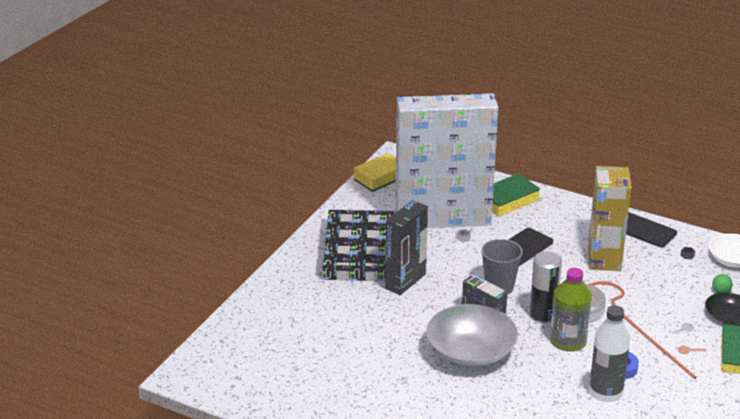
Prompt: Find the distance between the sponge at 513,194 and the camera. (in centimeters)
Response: about 318 cm

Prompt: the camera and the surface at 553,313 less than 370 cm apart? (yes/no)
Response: yes

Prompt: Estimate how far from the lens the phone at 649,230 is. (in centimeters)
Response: about 311 cm

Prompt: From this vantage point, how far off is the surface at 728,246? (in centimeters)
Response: about 306 cm

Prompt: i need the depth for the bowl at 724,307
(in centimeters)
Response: about 290 cm

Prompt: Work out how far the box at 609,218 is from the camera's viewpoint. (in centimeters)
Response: about 293 cm

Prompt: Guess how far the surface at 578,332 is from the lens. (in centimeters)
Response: about 277 cm

